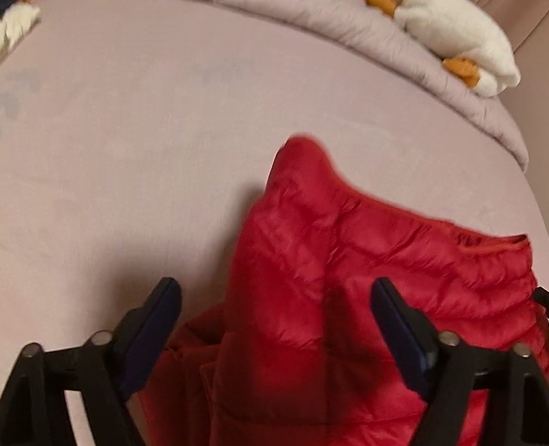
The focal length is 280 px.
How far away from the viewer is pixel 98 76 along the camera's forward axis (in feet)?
0.755

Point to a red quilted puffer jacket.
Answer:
(349,282)

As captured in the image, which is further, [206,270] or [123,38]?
[123,38]

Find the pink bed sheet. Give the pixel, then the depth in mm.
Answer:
(119, 136), 211 mm

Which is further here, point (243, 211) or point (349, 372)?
point (243, 211)

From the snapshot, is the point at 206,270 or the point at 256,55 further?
the point at 256,55

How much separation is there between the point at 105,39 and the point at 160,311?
0.363 m

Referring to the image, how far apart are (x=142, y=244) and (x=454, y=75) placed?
2.457 feet

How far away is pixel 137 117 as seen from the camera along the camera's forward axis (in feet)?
0.744

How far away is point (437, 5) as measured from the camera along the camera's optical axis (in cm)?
44.8

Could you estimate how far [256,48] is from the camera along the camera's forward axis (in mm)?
346

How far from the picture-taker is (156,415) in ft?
0.358

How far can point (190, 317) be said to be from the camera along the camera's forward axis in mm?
173

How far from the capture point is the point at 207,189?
0.725 ft

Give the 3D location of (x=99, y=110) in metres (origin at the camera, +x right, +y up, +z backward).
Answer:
(-0.168, 0.105, -0.214)

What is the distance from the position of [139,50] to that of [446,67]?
0.670 metres

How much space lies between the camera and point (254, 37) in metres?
0.360

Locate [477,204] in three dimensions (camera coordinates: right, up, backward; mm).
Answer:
(341, 27, -381)

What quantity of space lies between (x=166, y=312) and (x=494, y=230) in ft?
1.628
